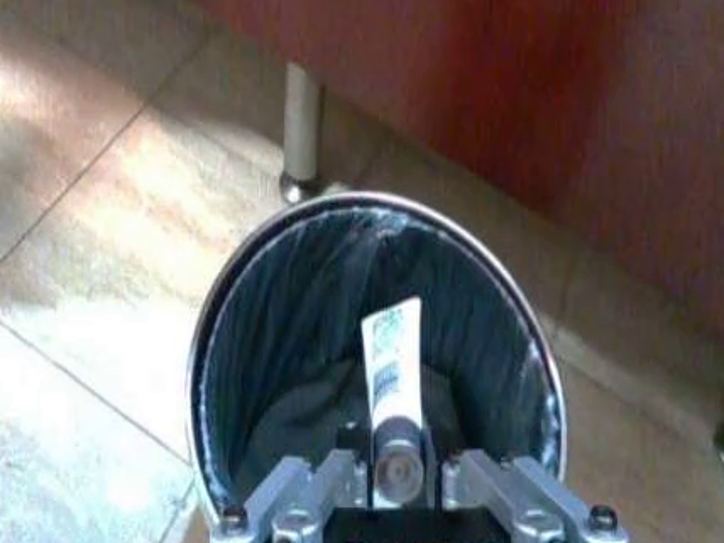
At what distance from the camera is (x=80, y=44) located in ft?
2.665

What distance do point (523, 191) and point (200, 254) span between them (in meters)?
0.390

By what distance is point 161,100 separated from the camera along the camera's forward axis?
2.578ft

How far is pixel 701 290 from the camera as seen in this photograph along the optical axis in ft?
1.602

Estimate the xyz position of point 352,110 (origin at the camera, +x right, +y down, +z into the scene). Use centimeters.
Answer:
(-1.5, -17.9, 82.0)

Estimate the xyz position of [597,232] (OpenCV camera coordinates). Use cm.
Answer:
(21.9, -2.7, 50.8)

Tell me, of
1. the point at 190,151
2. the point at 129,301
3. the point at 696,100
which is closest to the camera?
the point at 696,100

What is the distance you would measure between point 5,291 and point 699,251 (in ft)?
2.333

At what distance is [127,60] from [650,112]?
70.2cm

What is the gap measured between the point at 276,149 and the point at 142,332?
26.7 centimetres

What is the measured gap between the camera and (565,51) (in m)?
0.436

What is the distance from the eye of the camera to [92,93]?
0.773 metres

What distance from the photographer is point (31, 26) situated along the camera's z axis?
2.671 feet

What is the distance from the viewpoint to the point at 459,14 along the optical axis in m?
0.461

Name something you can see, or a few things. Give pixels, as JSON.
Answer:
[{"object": "white tube", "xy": [389, 361]}, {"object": "trash bin", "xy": [268, 291]}]

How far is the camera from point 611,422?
66.0cm

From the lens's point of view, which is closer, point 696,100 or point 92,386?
point 696,100

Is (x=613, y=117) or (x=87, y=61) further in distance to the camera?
(x=87, y=61)
